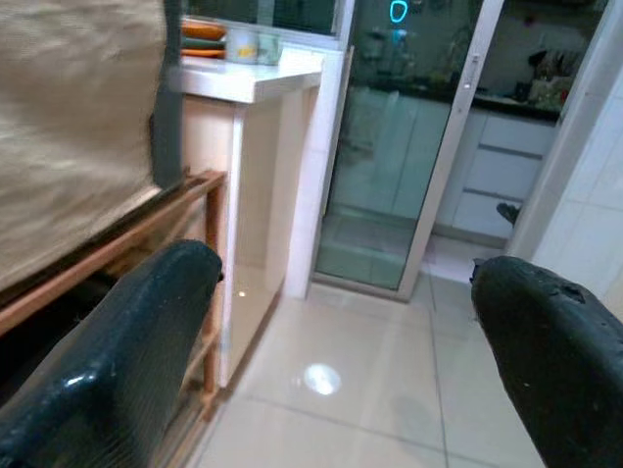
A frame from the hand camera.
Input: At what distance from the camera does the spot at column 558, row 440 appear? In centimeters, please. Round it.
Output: 7 centimeters
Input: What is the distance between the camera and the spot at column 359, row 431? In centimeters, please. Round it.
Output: 95 centimeters
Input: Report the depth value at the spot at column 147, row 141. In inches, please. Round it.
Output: 18 inches
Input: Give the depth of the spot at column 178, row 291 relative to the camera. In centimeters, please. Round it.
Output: 8 centimeters
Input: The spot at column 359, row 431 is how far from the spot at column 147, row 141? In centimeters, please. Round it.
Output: 82 centimeters
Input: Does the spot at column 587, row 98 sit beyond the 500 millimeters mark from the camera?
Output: yes
